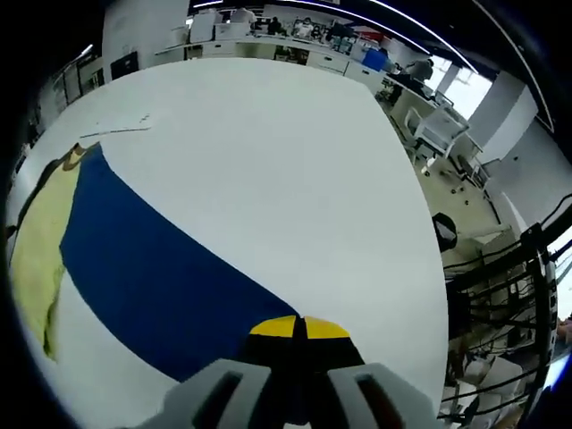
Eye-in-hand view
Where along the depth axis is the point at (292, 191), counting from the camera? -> Approx. 0.189 m.
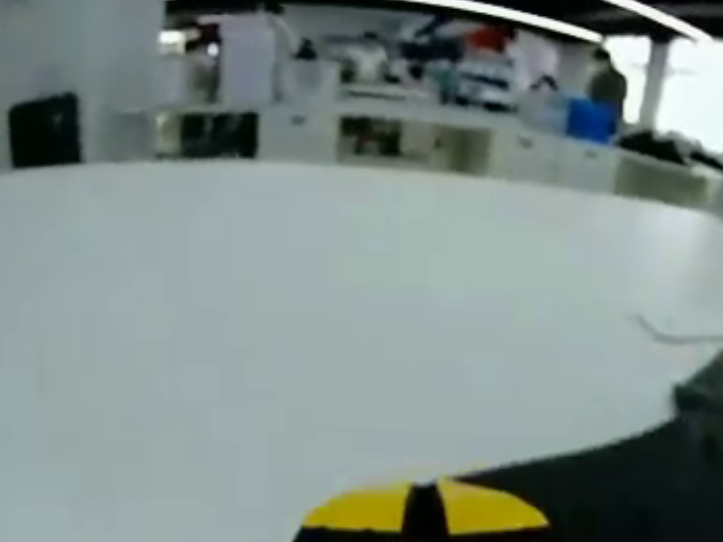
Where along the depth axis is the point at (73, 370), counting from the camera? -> Approx. 0.271 m.
